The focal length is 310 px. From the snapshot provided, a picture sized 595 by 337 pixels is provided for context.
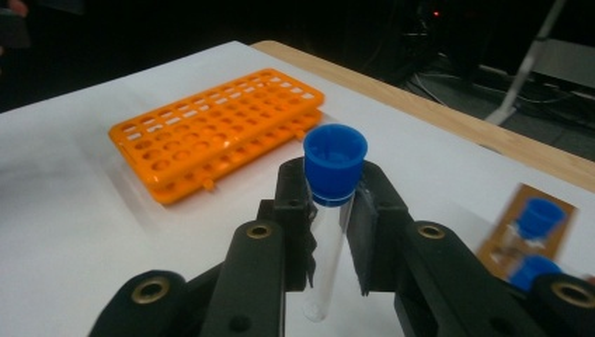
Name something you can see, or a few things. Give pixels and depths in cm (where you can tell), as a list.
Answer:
- orange rack (216, 132): 34.1 cm
- clear tube (327, 232)

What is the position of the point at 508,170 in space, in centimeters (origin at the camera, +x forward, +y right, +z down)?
(35.6, 24.9, 0.3)

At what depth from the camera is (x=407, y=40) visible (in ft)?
5.610

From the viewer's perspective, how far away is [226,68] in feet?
1.902

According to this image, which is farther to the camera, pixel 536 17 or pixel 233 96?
pixel 536 17

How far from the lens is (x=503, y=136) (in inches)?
17.27

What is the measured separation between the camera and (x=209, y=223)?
1.005 ft

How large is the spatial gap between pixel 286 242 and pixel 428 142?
14.53 inches

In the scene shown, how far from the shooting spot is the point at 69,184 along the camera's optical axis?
352mm

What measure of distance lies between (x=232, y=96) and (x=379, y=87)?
0.283m

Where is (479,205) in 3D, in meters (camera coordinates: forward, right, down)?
(0.317, 0.190, 0.039)

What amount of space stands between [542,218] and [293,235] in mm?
141

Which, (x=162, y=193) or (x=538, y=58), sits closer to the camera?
(x=162, y=193)

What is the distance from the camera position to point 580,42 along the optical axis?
127.2cm

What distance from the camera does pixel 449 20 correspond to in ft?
5.957

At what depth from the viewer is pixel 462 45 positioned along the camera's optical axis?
1.645 metres

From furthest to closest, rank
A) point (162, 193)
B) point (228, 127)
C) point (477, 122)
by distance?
point (477, 122), point (228, 127), point (162, 193)

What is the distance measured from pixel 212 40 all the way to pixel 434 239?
141.1 centimetres
